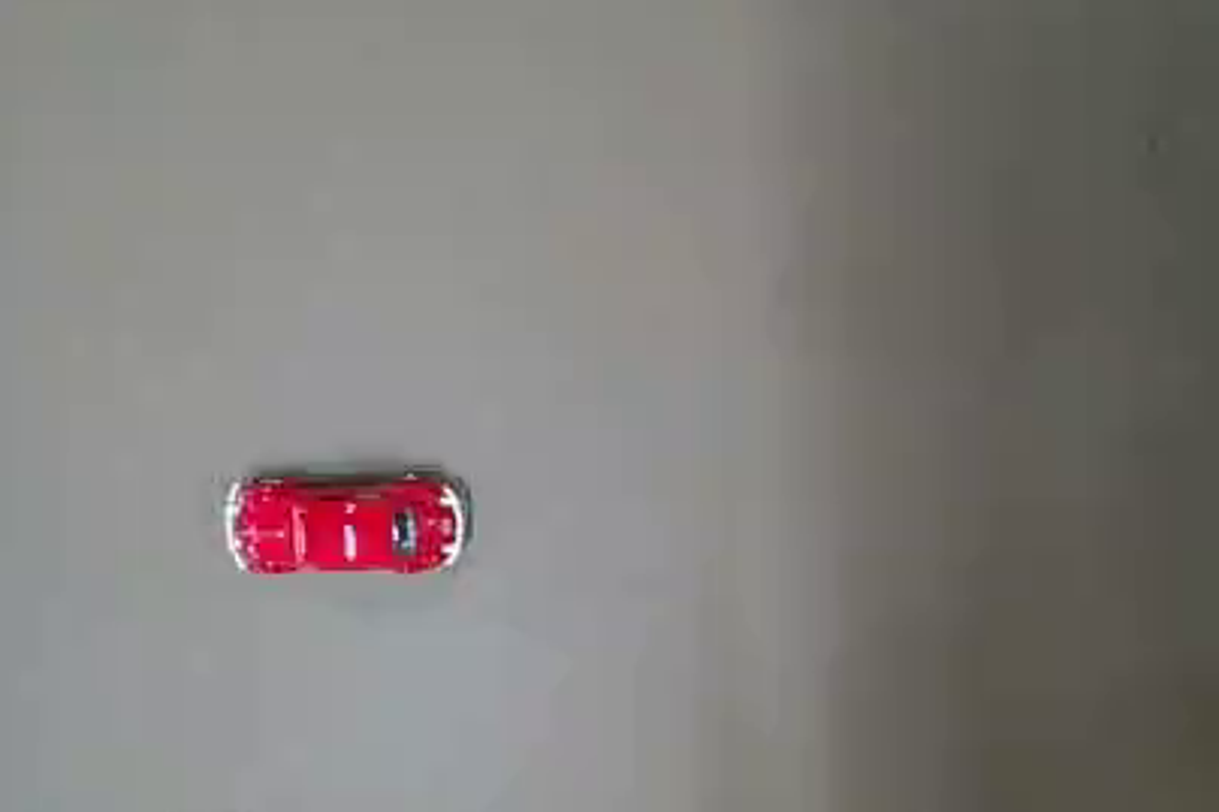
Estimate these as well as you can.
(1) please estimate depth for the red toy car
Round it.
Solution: 22 in
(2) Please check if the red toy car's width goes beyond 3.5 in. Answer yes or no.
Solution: no
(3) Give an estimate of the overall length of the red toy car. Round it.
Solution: 5 in
